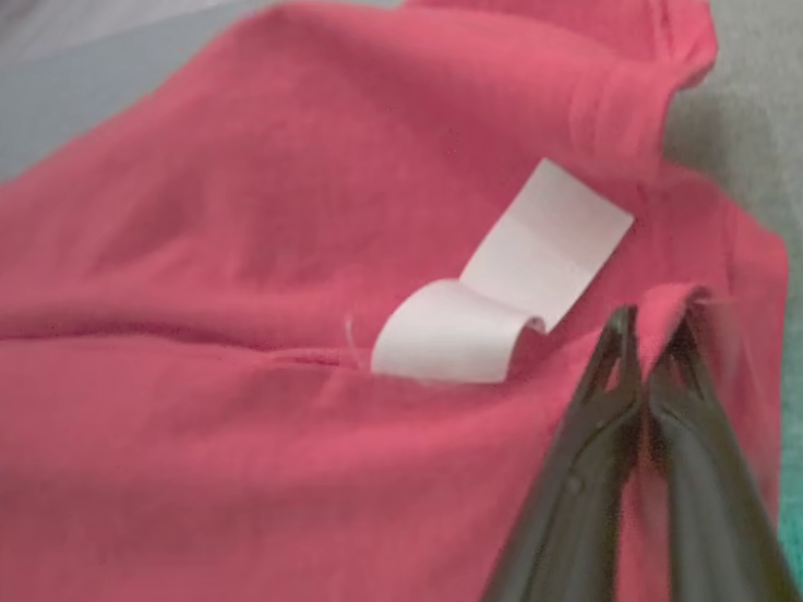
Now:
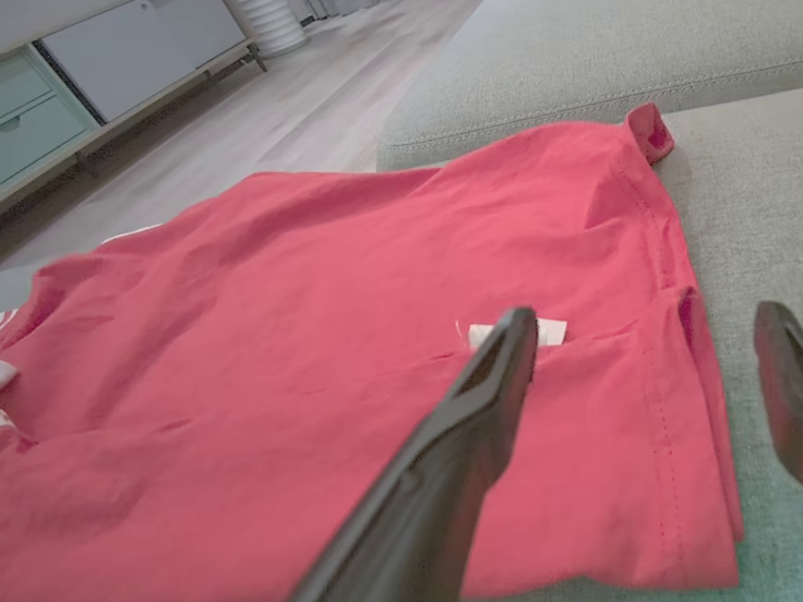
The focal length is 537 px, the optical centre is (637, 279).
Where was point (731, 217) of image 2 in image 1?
[768, 57]
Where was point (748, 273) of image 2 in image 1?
[799, 141]
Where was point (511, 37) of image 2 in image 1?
out of view
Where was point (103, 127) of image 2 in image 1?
out of view
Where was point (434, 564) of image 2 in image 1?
on the gripper
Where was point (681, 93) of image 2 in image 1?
out of view
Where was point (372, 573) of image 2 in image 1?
on the gripper
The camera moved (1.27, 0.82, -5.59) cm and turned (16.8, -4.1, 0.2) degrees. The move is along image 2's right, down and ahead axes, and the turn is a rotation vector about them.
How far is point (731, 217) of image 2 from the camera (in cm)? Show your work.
Same point in image 1: (768, 57)
Lens distortion: small
Without the rotation = (768, 57) rotated by (-16.8, 4.1, -0.2) degrees = (798, 223)
Shift in x = 798 - 731 = 67 px
Pixels from centre = 798 - 637 = 161 px
Depth = (focal length * move right - pixels from centre * move ahead) / shift = (537 * 1.27 - 161 * (-5.59)) / 67 = (681.99 - (-899.99)) / 67 = 1581.98 / 67 = 23.6 cm
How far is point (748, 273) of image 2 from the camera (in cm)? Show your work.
Same point in image 1: (799, 141)
Lens distortion: small
Without the rotation = (799, 141) rotated by (-16.8, 4.1, -0.2) degrees = (836, 299)
Shift in x = 836 - 748 = 88 px
Pixels from centre = 836 - 637 = 199 px
Depth = (focal length * move right - pixels from centre * move ahead) / shift = (537 * 1.27 - 199 * (-5.59)) / 88 = (681.99 - (-1112.41)) / 88 = 1794.4 / 88 = 20.4 cm
